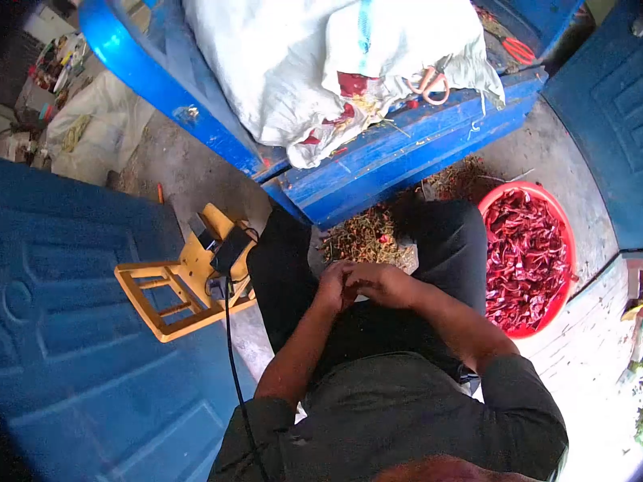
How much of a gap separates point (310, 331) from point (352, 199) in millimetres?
350

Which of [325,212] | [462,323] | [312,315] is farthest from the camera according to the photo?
[325,212]

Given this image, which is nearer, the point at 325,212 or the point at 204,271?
the point at 325,212

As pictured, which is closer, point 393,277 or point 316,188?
point 393,277

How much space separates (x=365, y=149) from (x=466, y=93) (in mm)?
288

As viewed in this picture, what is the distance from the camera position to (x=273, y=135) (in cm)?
41.7

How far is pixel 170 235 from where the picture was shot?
3.244 feet

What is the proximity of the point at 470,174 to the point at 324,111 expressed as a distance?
863mm

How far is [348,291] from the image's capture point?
52.0cm

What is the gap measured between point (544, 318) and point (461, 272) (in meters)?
0.736

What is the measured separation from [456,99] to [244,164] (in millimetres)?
463

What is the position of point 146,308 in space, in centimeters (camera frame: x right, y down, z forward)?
(-44.8, 17.0, 49.4)

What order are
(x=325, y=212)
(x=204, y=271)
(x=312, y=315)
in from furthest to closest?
(x=204, y=271), (x=325, y=212), (x=312, y=315)

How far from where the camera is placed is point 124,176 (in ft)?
4.196

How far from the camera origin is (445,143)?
0.559 meters

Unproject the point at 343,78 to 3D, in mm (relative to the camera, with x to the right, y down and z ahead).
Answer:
(43, -348, 444)

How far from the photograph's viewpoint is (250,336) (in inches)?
41.75

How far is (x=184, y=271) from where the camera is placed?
74.9 centimetres

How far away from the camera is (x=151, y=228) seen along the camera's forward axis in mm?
949

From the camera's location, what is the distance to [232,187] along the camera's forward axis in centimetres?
110.2

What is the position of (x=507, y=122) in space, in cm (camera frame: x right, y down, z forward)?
(61.7, -40.2, 57.7)

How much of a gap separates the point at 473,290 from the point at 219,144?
22.30 inches
